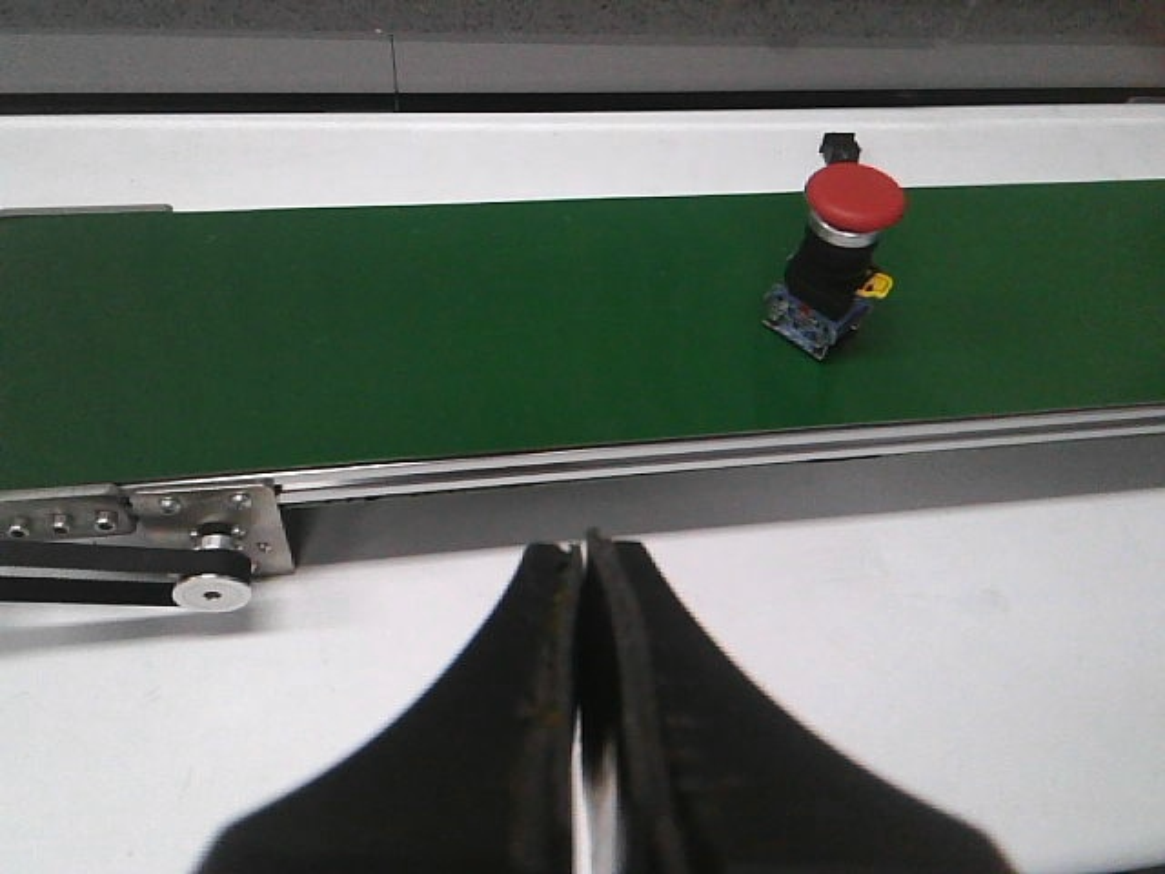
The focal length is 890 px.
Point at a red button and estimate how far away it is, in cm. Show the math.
Pixel: (856, 199)
Endpoints: (807, 197), (903, 197)
Apparent size = 903 − 807 = 96 px
Real size ≈ 3.5 cm
Distance = focal length × real size / apparent size = 890 × 3.5 / 96 = 32.4 cm
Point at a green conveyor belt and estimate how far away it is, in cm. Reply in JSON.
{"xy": [192, 345], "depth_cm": 36.3}
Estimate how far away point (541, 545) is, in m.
0.117
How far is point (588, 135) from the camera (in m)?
0.592
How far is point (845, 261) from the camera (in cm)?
34.7
